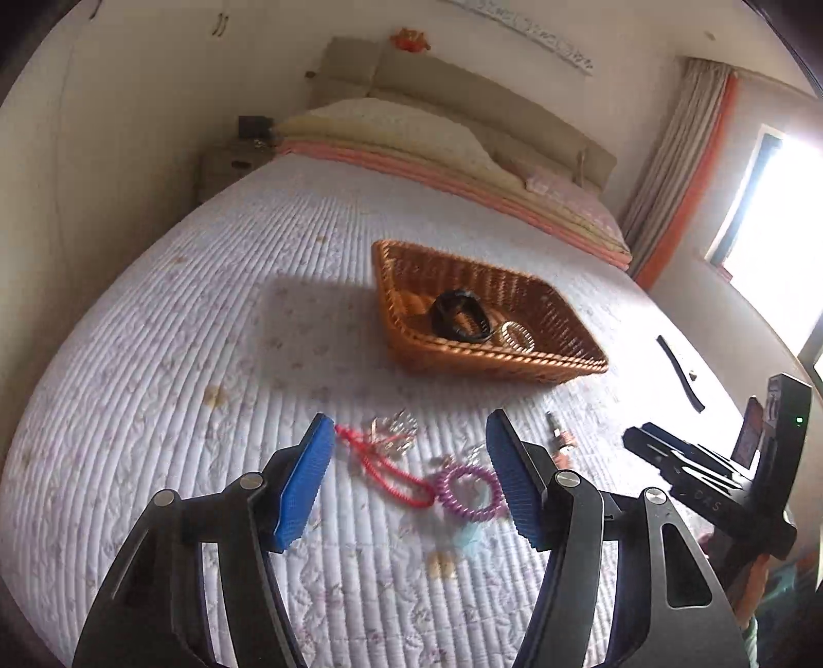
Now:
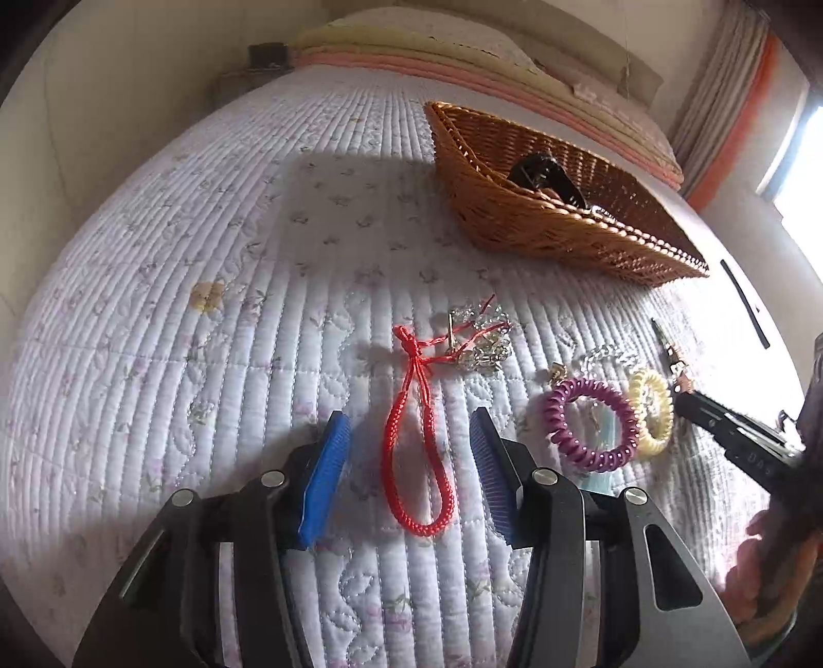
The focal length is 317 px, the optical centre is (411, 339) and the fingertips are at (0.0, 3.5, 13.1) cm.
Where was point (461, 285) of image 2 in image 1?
[385, 400]
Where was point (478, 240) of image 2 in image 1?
[402, 363]
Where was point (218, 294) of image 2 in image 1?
[224, 396]
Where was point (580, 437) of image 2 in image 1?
[463, 500]
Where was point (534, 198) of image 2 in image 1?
[433, 345]
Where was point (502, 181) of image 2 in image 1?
[412, 333]
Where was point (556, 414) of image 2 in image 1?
[443, 486]
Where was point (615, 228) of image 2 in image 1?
[502, 354]
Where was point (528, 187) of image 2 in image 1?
[435, 330]
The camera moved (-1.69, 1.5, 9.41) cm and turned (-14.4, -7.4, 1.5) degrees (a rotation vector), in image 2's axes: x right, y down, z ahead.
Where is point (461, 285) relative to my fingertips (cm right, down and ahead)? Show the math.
Match in image 1: (385, 400)
Lens distortion: small
Corrected for the turn = (385, 400) rotated by (14.4, 7.4, -1.5) degrees = (427, 320)
Parallax in y = 320 − 285 = 35 px
Pixels from centre = 320 − 339 = -19 px
Depth = (focal length × move down − pixels from centre × move ahead) ÷ parallax = (317 × 1.5 − (-19) × 9.41) ÷ 35 = (475.5 − (-178.79)) ÷ 35 = 654.29 ÷ 35 = 18.7 cm
Right of the camera = (x − centre x) × depth ÷ focal length = (461 − 411) × 18.7 ÷ 317 = 2.9 cm
Down from the camera = (y − centre y) × depth ÷ focal length = (285 − 339) × 18.7 ÷ 317 = -3.2 cm
From the fingertips = (right, down, depth) − fingertips = (2.9, -3.2, 18.7) − (0.0, 3.5, 13.1) = (2.9, -6.7, 5.6) cm
Would closing now pinch that exact spot? no
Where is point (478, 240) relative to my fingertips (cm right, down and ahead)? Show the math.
Match in image 1: (402, 363)
Lens distortion: too large to triangulate
Estimated depth ≈ 20.4 cm
Right of the camera ≈ 4.5 cm
Down from the camera ≈ -6.7 cm
From the fingertips = (right, down, depth) − fingertips = (4.5, -6.7, 20.4) − (0.0, 3.5, 13.1) = (4.5, -10.2, 7.3) cm
Would closing now pinch that exact spot? no
